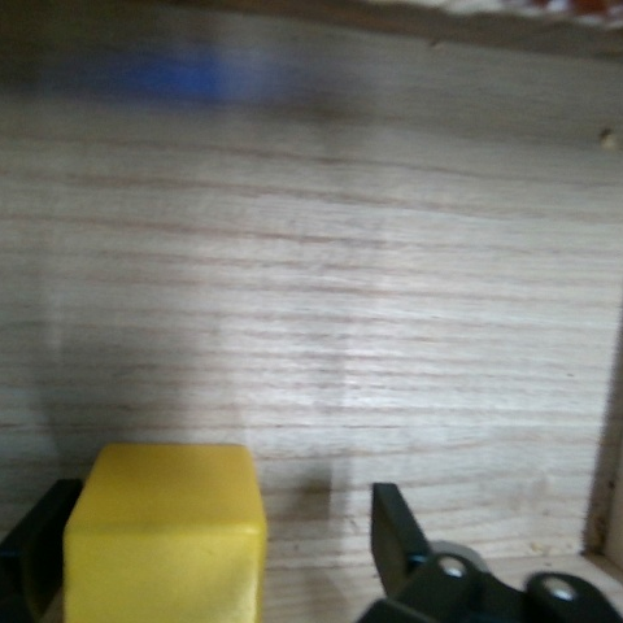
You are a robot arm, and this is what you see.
**Question:** hmm, the yellow block at (x=165, y=539)... left of my hand or right?
**Answer:** left

